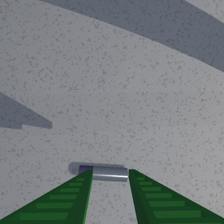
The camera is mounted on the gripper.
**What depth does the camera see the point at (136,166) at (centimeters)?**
26.0 cm

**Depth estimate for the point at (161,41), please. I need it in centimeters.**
25.6 cm

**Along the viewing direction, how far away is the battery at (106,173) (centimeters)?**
24.1 cm

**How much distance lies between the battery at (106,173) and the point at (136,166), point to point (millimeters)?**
46 mm

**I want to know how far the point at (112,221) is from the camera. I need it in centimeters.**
26.1 cm

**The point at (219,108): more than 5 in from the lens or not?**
yes

